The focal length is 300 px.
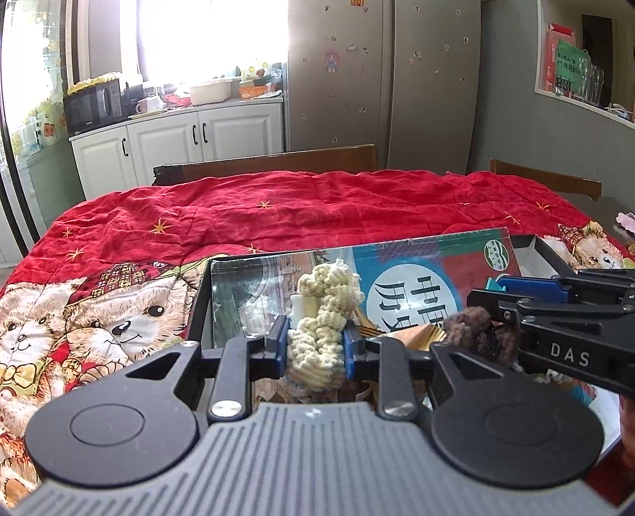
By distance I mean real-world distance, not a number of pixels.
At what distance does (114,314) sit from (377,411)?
24.0 centimetres

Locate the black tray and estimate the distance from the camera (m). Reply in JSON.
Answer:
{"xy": [201, 294], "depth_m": 0.183}

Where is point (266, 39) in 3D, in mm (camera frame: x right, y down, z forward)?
(-305, -1361, 1520)

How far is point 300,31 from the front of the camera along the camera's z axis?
36.22 inches

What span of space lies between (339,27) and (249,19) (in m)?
0.940

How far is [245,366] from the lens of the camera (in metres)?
0.082

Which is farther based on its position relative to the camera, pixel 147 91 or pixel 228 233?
pixel 147 91

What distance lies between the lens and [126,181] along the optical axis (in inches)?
58.15

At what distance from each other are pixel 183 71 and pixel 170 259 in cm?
191.7

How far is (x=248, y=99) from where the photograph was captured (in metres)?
1.408

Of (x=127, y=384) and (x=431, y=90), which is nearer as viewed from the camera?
(x=127, y=384)

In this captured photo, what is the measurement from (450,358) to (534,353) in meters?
0.063

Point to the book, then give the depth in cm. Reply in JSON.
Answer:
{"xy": [421, 286], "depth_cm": 21.2}

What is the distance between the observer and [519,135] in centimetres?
98.7

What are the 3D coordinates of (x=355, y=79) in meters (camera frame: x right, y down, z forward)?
(0.168, -0.712, 1.060)

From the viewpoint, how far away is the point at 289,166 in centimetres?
57.0

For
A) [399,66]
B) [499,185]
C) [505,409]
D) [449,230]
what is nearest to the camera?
[505,409]

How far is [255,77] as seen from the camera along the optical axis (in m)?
1.454

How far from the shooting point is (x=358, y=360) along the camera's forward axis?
100 millimetres
